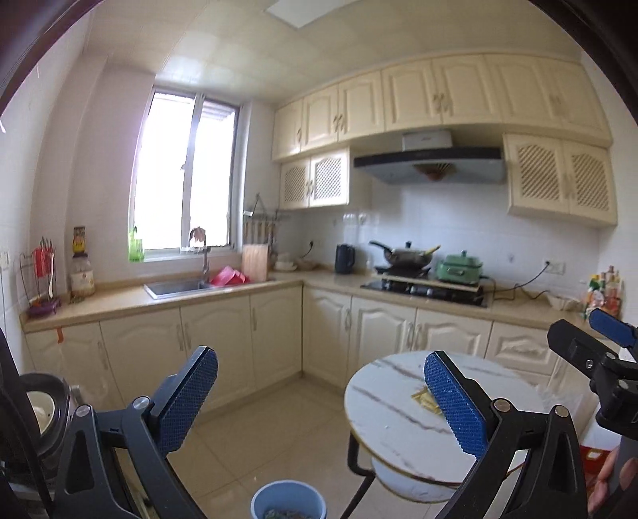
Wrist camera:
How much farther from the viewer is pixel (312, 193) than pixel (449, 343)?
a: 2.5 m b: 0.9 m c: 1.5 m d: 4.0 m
b
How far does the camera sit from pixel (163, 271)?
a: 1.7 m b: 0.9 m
a
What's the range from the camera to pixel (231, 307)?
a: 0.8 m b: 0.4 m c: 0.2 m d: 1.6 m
d
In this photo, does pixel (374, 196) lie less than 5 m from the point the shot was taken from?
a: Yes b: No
a
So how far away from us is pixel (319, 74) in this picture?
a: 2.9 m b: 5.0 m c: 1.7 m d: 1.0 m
c
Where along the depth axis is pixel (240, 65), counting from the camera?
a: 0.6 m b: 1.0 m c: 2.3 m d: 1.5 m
d
